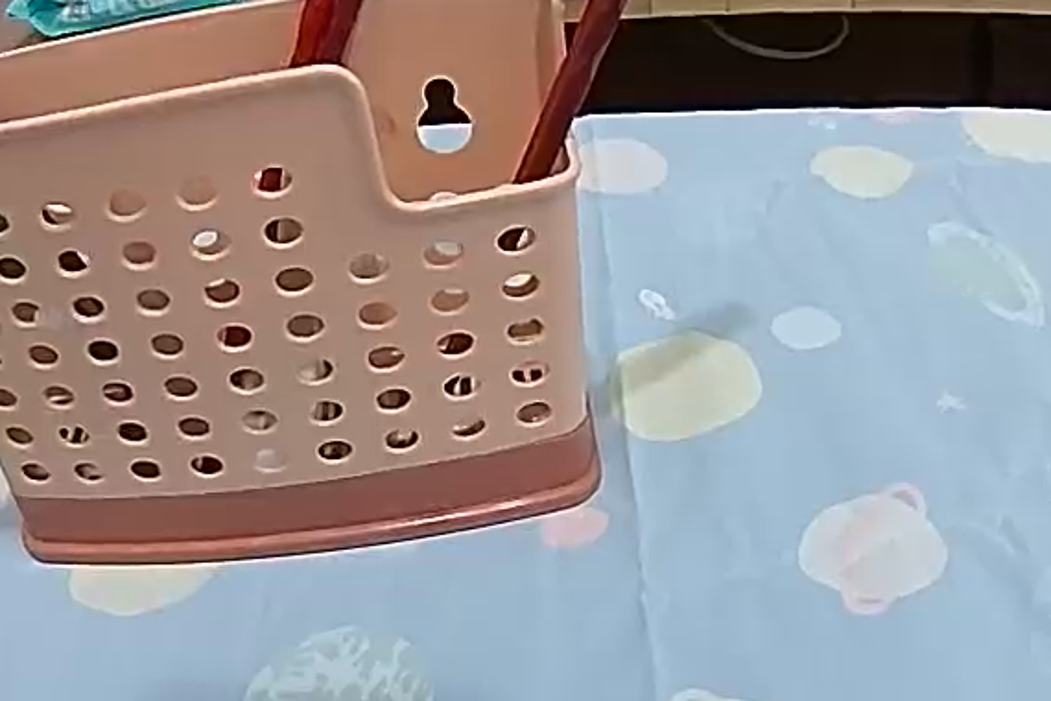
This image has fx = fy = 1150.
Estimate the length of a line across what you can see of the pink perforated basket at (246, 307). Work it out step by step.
Real span: about 16.0 cm
Edges: (203, 14), (283, 552)
Span in pixels = sqrt((283 - 203)^2 + (552 - 14)^2) = 544 px
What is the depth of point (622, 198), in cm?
47.5
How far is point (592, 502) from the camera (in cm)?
33.9
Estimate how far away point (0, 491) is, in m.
0.370
